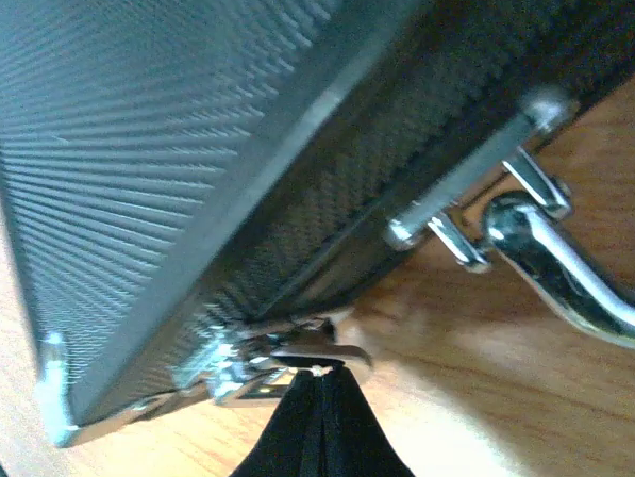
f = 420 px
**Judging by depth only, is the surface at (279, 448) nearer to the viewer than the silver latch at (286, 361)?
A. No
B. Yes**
B.

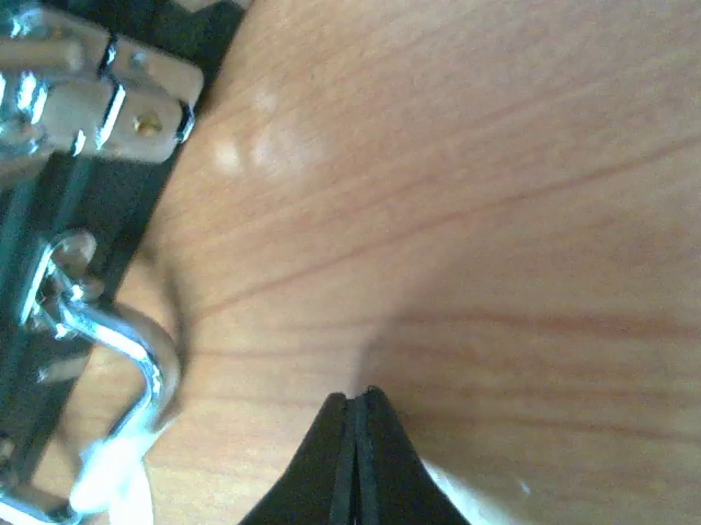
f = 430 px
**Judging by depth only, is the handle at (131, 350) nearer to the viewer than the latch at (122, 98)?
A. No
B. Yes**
A.

